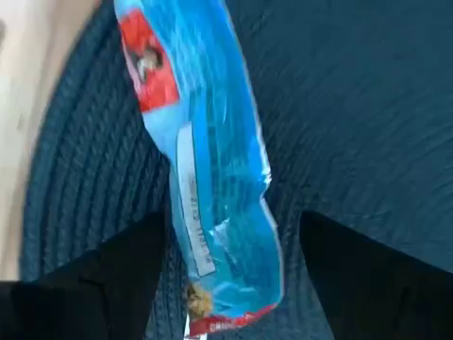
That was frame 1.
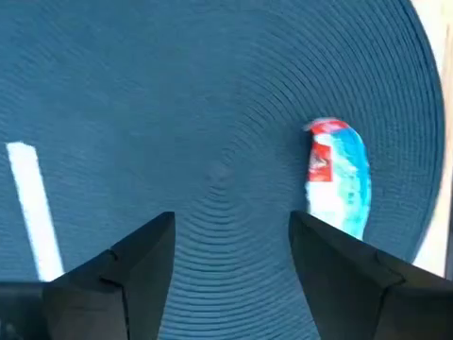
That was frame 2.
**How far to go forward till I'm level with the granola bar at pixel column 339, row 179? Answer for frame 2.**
approx. 0.097 meters

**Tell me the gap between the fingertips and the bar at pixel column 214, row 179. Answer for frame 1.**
approx. 0.027 meters

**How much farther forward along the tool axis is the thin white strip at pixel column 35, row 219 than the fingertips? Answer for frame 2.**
approx. 0.077 meters

